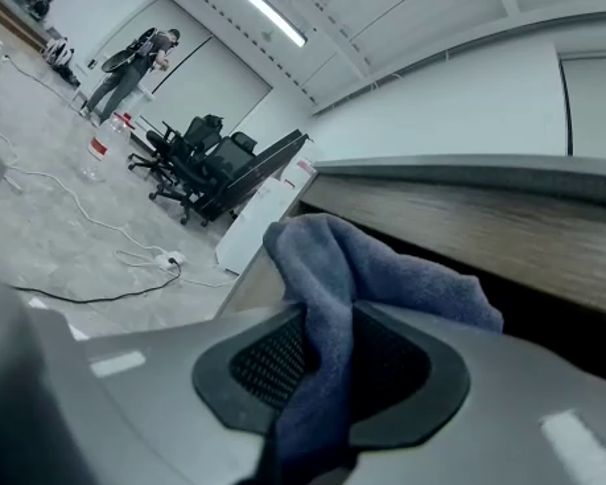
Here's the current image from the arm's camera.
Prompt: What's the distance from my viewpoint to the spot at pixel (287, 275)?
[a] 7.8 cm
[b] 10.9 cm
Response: [b] 10.9 cm

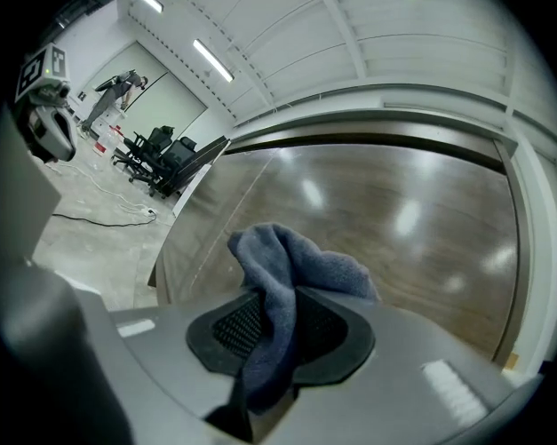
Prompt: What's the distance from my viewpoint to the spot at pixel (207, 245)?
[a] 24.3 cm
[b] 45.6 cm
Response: [a] 24.3 cm

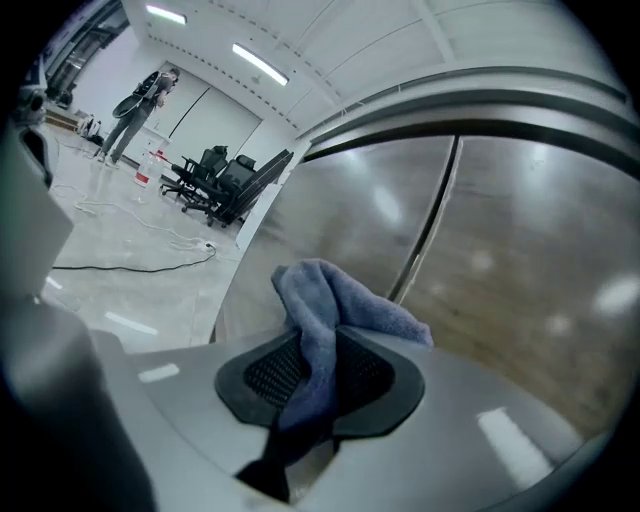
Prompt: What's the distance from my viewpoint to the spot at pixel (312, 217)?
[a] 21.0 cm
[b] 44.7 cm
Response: [a] 21.0 cm

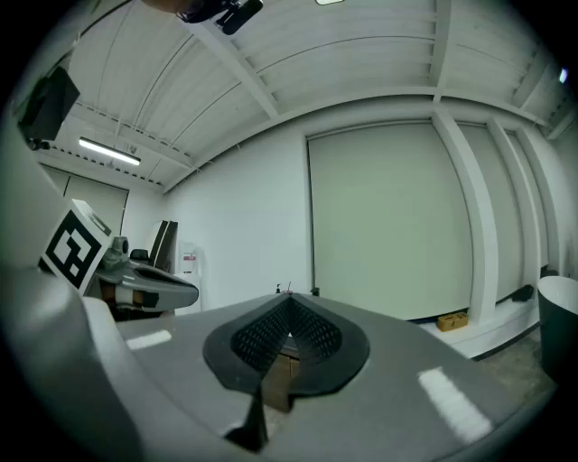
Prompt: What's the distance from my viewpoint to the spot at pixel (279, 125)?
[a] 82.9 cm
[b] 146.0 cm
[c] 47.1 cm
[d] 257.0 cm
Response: [b] 146.0 cm

